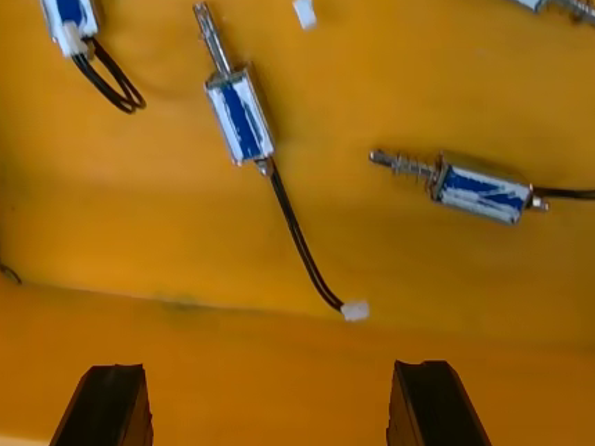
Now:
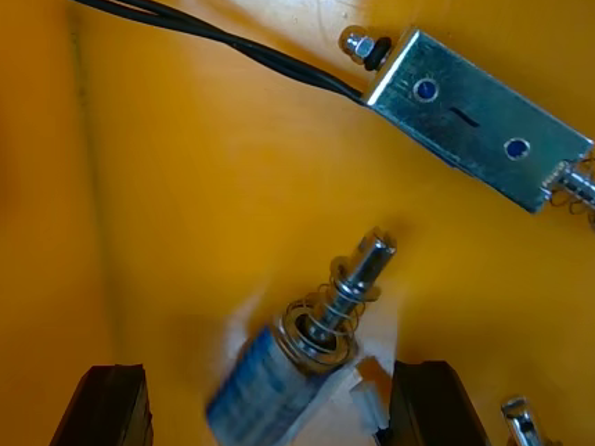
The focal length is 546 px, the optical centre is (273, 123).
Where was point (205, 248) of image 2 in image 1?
out of view
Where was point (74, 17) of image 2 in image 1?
out of view
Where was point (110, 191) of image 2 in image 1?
out of view
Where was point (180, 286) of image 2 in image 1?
out of view
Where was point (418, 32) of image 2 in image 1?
out of view
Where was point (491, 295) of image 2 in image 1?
out of view
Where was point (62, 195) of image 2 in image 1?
out of view
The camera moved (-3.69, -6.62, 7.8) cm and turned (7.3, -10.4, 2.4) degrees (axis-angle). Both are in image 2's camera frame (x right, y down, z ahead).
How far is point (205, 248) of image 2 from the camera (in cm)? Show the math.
Same point in image 1: out of view, so can't triangulate
Estimated depth ≈ 11.4 cm
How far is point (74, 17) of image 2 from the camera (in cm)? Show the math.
Same point in image 1: out of view, so can't triangulate
Estimated depth ≈ 10.8 cm
